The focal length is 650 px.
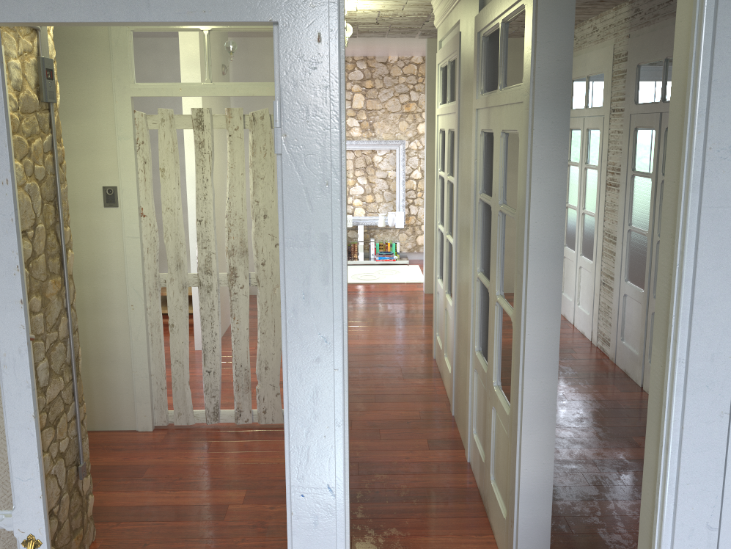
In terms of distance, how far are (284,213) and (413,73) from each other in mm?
8540

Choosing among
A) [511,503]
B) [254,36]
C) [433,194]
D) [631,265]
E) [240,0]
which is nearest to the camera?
[240,0]

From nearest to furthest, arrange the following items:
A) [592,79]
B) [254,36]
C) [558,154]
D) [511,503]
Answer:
[558,154], [511,503], [592,79], [254,36]

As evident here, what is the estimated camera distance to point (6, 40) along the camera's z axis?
7.80 feet

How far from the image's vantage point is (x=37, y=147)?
2616 mm

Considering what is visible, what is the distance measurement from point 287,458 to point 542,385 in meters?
1.51

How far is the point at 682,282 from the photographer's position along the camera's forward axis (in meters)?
1.31

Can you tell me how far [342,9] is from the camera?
1202mm

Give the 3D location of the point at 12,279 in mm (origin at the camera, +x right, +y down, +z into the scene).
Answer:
(-698, 9, 1289)

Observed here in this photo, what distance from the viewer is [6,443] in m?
1.38

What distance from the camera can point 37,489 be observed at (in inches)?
54.7

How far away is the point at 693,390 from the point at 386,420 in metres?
3.32

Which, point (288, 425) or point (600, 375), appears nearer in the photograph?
point (288, 425)

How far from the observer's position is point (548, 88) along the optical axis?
93.1 inches

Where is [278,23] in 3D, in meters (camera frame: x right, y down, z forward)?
(-0.16, -0.46, 1.18)

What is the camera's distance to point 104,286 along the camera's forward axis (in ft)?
13.8

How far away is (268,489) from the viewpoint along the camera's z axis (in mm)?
3695

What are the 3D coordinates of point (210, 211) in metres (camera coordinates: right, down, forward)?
(-0.99, -0.40, 4.13)

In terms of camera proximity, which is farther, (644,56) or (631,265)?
(631,265)

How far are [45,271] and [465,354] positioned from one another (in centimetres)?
241

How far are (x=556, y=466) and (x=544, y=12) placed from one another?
2682 millimetres

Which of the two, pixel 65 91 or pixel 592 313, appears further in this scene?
pixel 592 313

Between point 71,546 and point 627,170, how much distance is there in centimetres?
458
